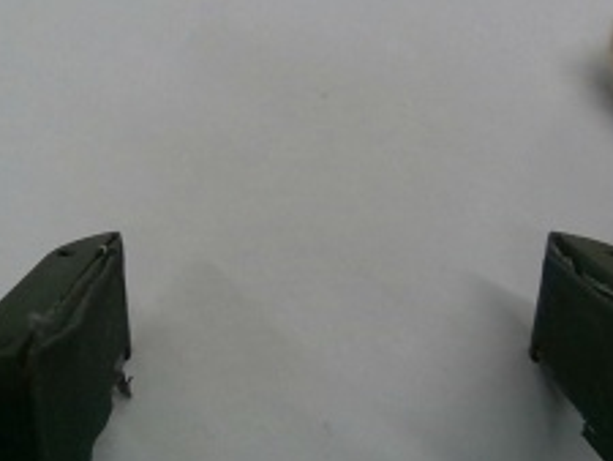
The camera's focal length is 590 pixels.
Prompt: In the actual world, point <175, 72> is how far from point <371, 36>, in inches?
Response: Straight line: 1.9 inches.

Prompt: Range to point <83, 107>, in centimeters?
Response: Looks like 13.4 centimeters.

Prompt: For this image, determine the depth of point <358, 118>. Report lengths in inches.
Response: Somewhere near 5.4 inches.

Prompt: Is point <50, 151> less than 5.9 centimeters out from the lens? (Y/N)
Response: N

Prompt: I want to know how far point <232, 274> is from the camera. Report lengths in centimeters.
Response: It's 11.6 centimeters away.

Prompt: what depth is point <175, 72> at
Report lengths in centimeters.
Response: It's roughly 14.1 centimeters from the lens.

